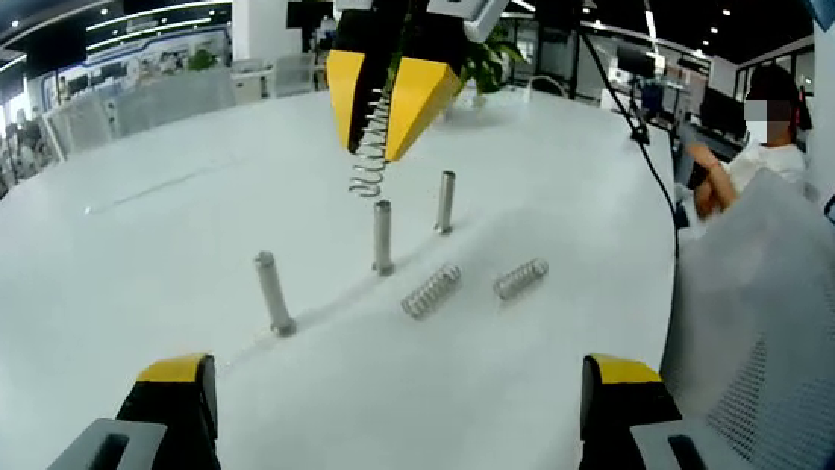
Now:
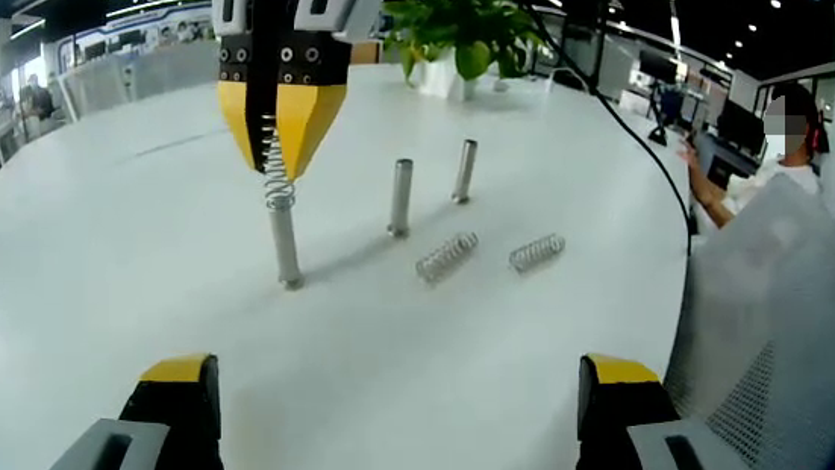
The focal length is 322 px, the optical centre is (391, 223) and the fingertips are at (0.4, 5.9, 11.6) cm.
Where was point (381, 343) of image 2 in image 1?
[371, 383]
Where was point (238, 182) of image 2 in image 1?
[227, 227]
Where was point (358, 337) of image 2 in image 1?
[349, 379]
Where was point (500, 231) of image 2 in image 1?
[483, 259]
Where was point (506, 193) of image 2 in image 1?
[489, 217]
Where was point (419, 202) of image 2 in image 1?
[401, 238]
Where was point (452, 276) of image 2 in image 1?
[438, 310]
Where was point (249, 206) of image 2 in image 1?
[239, 254]
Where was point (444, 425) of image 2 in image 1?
[439, 455]
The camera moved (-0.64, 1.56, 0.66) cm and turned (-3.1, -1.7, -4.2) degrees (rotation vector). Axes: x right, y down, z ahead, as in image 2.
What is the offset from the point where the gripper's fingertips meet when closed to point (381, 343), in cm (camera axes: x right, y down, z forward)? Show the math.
In image 1: (371, 383)
Lens distortion: too large to triangulate
Depth by eye ≈ 16.2 cm
Right of the camera ≈ -0.6 cm
Down from the camera ≈ 6.4 cm
Offset = (right, down, depth) - fingertips = (-0.6, 6.4, 16.2) - (0.4, 5.9, 11.6) = (-1.0, 0.5, 4.6) cm
Is that point where the fingertips would close? no
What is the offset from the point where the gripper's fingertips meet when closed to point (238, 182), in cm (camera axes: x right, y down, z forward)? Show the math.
In image 1: (227, 227)
Lens distortion: too large to triangulate
Depth by eye ≈ 30.0 cm
Right of the camera ≈ -15.6 cm
Down from the camera ≈ -4.1 cm
Offset = (right, down, depth) - fingertips = (-15.6, -4.1, 30.0) - (0.4, 5.9, 11.6) = (-16.0, -10.0, 18.4) cm
Is that point where the fingertips would close? no
